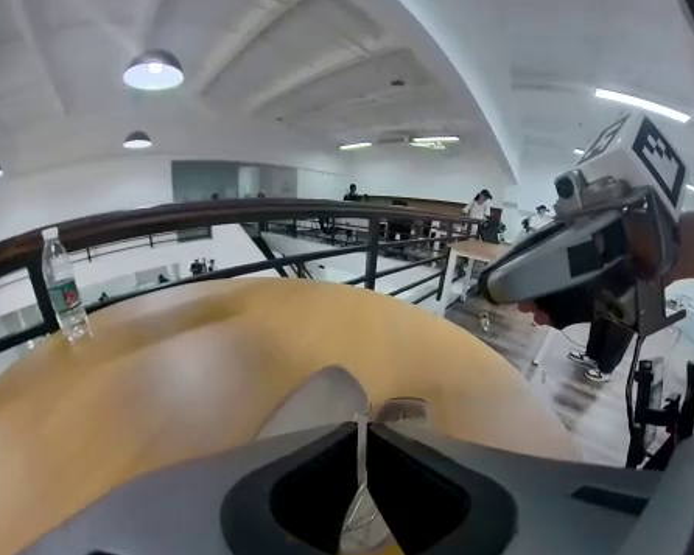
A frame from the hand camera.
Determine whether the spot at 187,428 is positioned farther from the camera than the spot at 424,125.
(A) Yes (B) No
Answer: B
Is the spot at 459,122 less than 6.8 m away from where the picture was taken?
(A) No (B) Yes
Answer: B
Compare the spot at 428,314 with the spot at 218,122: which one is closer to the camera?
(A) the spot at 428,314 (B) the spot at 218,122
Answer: A
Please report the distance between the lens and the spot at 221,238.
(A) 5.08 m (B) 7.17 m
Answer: A
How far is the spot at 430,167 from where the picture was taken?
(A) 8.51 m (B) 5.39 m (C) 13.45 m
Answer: B
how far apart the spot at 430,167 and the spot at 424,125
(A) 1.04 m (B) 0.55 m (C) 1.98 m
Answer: A
